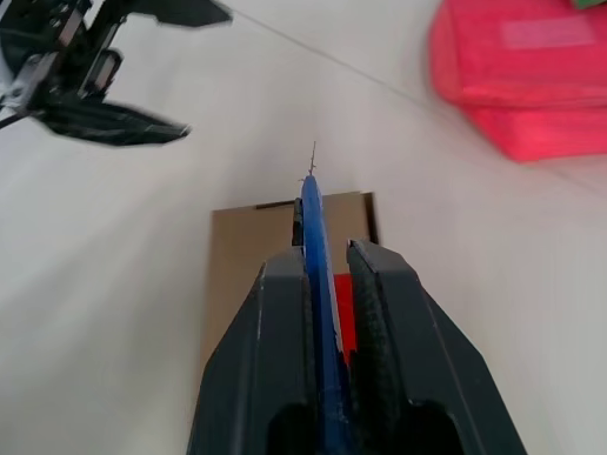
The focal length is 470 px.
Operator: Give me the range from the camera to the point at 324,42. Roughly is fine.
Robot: About 46 centimetres from the camera.
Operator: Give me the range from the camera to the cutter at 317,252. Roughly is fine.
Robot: About 10 centimetres from the camera.
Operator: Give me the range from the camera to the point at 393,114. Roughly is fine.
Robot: About 38 centimetres from the camera.
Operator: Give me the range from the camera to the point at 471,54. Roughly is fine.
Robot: About 37 centimetres from the camera.
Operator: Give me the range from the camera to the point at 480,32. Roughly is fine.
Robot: About 39 centimetres from the camera.
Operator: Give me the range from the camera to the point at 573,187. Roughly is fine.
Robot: About 31 centimetres from the camera.
